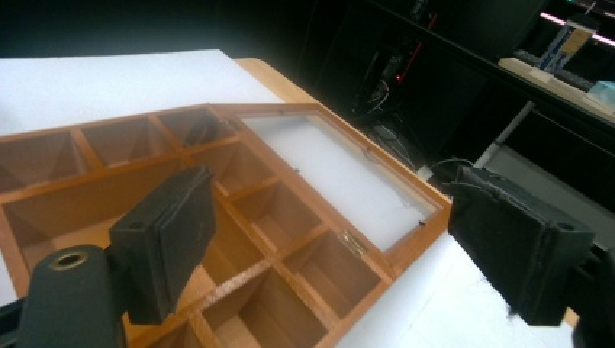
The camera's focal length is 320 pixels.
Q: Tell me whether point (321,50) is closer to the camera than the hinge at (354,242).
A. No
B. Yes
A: A
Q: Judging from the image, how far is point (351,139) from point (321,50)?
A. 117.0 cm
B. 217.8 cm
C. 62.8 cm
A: A
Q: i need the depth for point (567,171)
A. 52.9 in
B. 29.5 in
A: A
